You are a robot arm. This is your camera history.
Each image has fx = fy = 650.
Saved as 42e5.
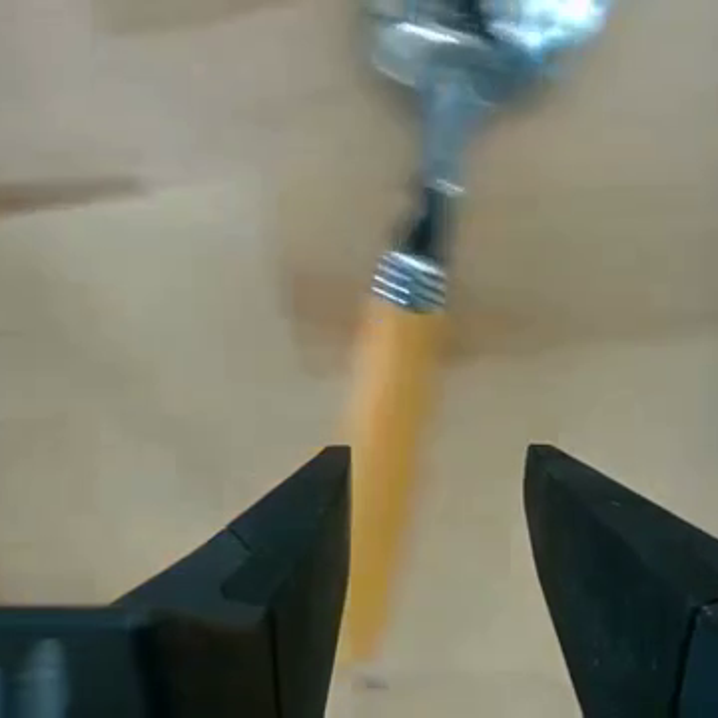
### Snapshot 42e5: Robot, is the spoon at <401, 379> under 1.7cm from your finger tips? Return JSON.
{"value": false}

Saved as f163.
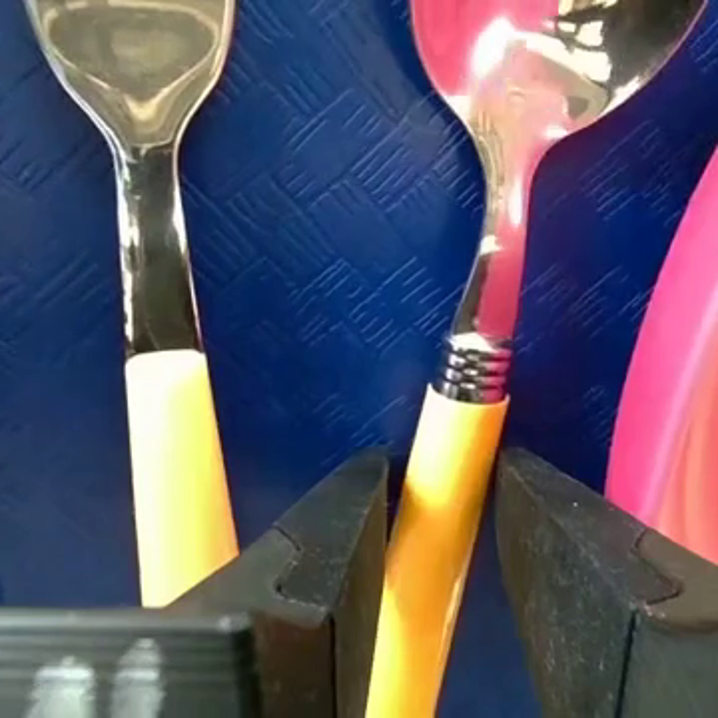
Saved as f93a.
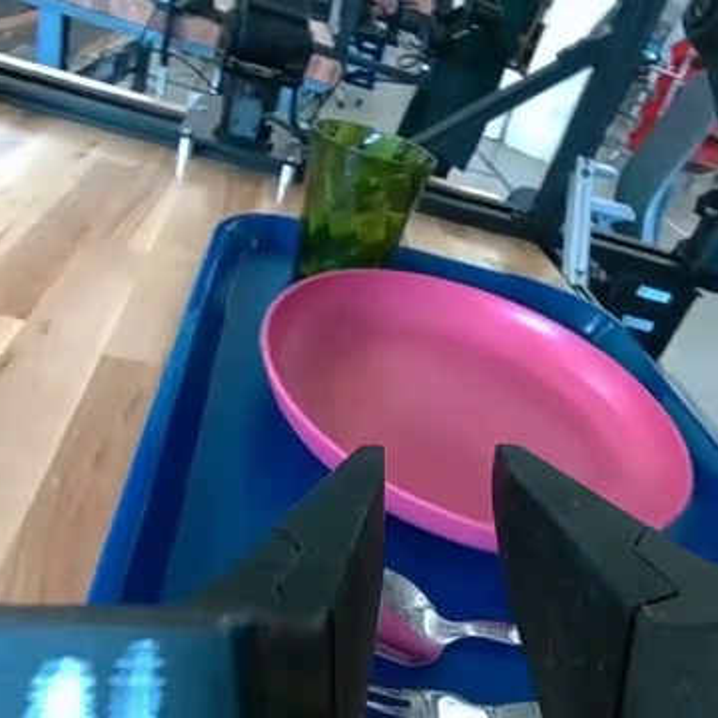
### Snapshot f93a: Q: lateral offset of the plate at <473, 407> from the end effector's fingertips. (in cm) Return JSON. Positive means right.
{"right_cm": 4.3}

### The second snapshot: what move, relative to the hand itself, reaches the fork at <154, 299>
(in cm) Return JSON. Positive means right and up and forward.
{"right_cm": -4.2, "up_cm": 3.4, "forward_cm": -1.2}

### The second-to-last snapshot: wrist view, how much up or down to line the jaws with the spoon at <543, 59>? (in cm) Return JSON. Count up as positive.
{"up_cm": 6.5}

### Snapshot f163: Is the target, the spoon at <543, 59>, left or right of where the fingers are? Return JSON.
{"value": "right"}

